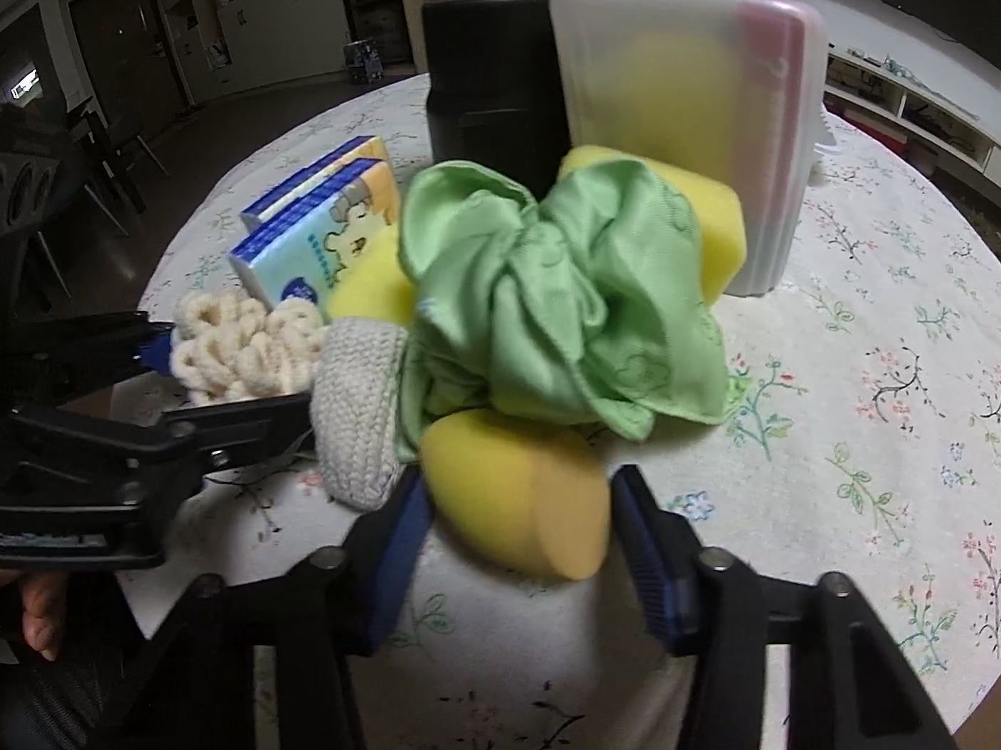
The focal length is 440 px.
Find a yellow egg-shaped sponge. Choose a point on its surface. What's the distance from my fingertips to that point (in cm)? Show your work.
Where the fingertips would meet: pixel (522, 487), depth ≈ 12.9 cm
Yellow egg-shaped sponge: pixel (518, 491), depth ≈ 9.1 cm
Forward = object depth - fingertip depth = 9.1 - 12.9 = -3.8 cm
Right of the fingertips ≈ -0.1 cm
Down from the fingertips ≈ -1.0 cm
Total distance = sqrt(forward^2 + right^2 + down^2) = sqrt((-3.8)^2 + (-0.1)^2 + (-1.0)^2) = 3.9 cm
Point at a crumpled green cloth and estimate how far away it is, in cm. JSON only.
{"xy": [561, 307], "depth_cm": 8.5}
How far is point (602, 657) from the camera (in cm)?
9.4
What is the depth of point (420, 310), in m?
0.096
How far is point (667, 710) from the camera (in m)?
0.082
